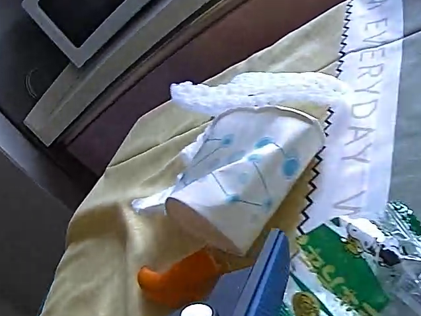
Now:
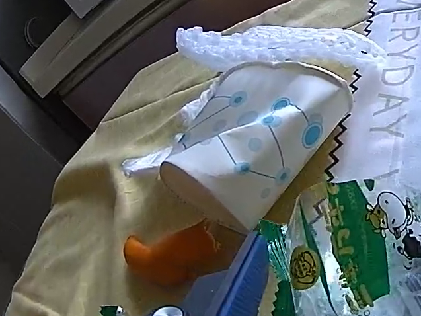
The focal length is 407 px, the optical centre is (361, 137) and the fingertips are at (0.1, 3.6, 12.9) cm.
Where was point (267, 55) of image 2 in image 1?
[249, 102]
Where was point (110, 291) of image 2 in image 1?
out of view
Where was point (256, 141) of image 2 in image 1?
[243, 175]
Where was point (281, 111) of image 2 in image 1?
[263, 149]
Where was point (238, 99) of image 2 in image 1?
[228, 141]
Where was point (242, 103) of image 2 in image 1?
[231, 144]
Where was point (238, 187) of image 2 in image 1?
[231, 215]
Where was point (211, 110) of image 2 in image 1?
[206, 151]
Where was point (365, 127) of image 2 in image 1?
[338, 157]
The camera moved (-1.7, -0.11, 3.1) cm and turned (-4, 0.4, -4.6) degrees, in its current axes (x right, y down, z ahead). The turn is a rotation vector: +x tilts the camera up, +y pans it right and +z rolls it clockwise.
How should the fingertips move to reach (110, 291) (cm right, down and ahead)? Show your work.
In image 1: out of view, so can't triangulate
Depth by eye ≈ 20.5 cm
Right of the camera ≈ -15.7 cm
Down from the camera ≈ 9.6 cm
Offset = (right, down, depth) − fingertips = (-15.7, 9.6, 20.5) − (0.1, 3.6, 12.9) = (-15.8, 6.0, 7.6) cm
Is that point where the fingertips would close? no
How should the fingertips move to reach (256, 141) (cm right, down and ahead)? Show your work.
In image 1: (243, 175)
Lens distortion: too large to triangulate
Depth by eye ≈ 16.7 cm
Right of the camera = (x − centre x) × depth ÷ focal length = (256 − 361) × 16.7 ÷ 407 = -4.3 cm
Down from the camera = (y − centre y) × depth ÷ focal length = (141 − 137) × 16.7 ÷ 407 = 0.2 cm
Offset = (right, down, depth) − fingertips = (-4.3, 0.2, 16.7) − (0.1, 3.6, 12.9) = (-4.4, -3.4, 3.8) cm
Is that point where the fingertips would close? no
